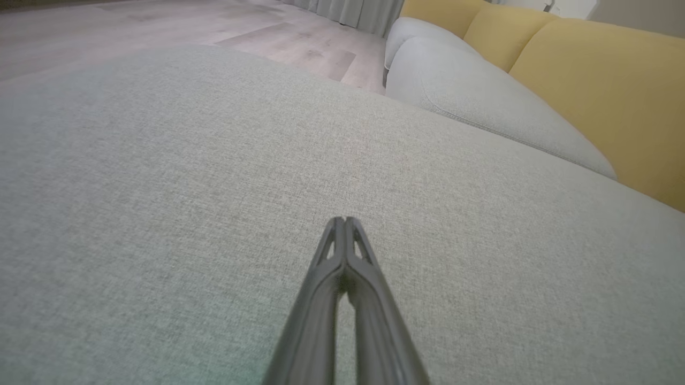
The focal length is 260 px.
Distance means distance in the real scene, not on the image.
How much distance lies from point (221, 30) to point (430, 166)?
193.7 centimetres

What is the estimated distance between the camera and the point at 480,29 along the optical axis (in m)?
1.974

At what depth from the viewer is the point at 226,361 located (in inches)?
4.32

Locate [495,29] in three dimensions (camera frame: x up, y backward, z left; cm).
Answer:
(118.2, -171.5, -103.5)

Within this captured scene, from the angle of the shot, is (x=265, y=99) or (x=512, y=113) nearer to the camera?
(x=265, y=99)

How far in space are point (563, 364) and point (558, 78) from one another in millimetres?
1297

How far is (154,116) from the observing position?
0.665ft

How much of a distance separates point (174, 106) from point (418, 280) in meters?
0.237

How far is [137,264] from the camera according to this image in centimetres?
12.4

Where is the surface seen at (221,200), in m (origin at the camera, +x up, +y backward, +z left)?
(0.003, -0.160, 0.074)

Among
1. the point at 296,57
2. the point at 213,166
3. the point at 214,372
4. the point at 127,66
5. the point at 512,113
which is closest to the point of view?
the point at 214,372

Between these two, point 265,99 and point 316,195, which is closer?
point 316,195

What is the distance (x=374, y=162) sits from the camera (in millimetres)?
228

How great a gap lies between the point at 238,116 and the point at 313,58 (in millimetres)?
1749

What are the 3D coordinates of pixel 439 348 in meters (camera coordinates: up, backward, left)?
(-0.075, -0.135, -0.051)

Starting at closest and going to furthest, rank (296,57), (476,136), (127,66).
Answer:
(127,66)
(476,136)
(296,57)

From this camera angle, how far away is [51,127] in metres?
0.170

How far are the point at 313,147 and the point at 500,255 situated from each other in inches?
6.51

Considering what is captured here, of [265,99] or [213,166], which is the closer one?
[213,166]

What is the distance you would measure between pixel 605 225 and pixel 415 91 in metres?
0.561

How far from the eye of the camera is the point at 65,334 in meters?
0.100

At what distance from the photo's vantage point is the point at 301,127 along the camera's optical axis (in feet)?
0.789

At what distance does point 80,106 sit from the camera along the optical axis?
7.65 inches
